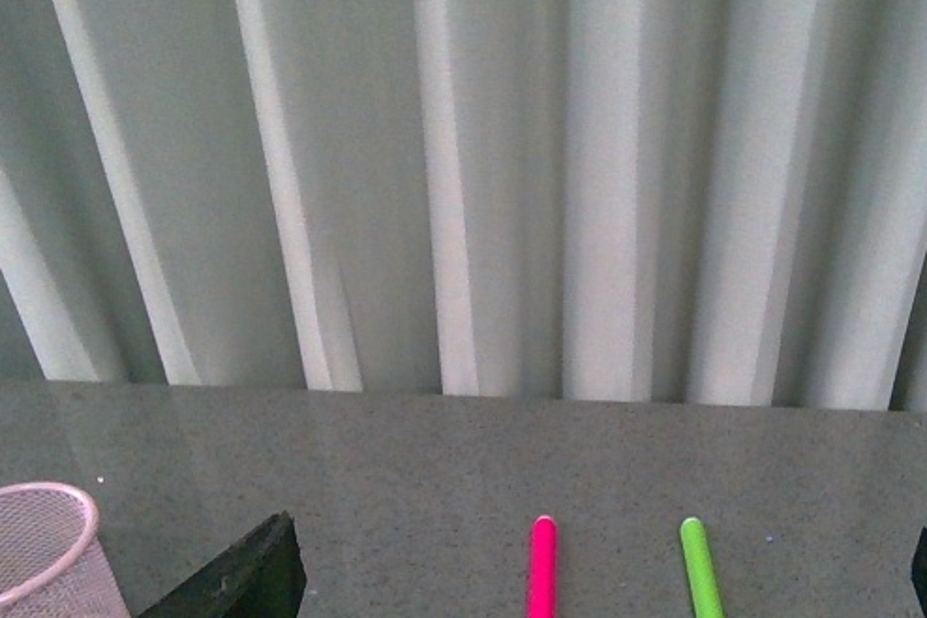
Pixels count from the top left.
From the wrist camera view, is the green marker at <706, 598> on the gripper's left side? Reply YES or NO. NO
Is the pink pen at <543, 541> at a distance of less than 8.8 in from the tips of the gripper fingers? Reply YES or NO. NO
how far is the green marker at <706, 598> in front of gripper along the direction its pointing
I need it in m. 0.232 m along the approach axis.
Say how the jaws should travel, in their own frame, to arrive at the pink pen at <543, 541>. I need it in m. In the end effector's own frame, reaching the pink pen at <543, 541> takes a move of 0.003 m to the left, 0.259 m down and 0.279 m forward.
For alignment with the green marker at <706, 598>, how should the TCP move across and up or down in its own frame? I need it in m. It's 0.091 m to the right and 0.259 m down in the gripper's frame.
